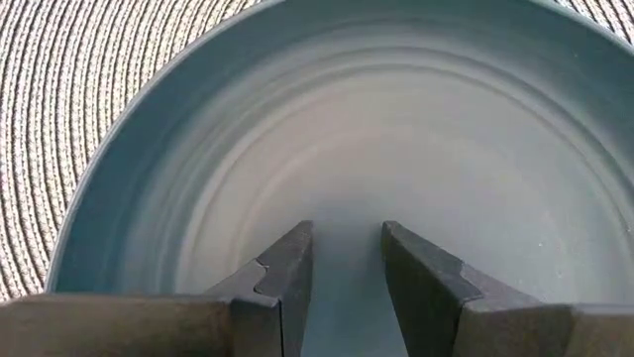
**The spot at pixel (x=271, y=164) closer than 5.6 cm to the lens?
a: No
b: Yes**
a

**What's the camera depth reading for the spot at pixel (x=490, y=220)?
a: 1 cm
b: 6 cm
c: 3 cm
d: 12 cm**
d

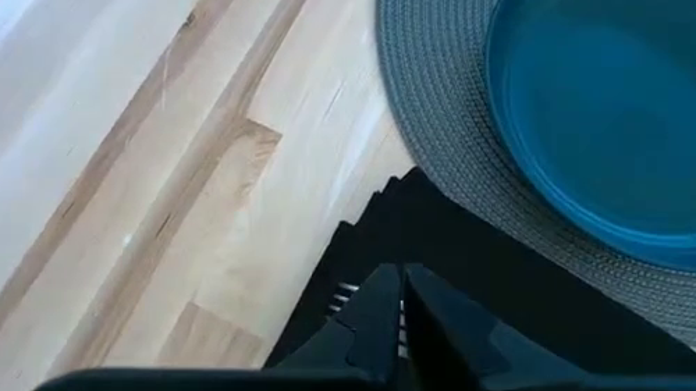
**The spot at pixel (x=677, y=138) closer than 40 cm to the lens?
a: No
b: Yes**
b

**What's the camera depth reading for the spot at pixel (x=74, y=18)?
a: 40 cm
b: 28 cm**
b

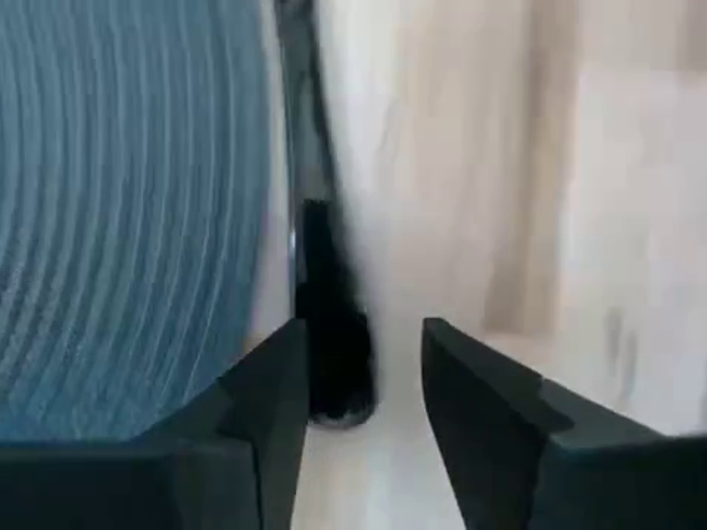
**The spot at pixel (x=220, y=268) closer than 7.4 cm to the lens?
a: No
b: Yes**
a

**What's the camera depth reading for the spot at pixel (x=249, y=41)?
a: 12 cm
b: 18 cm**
a

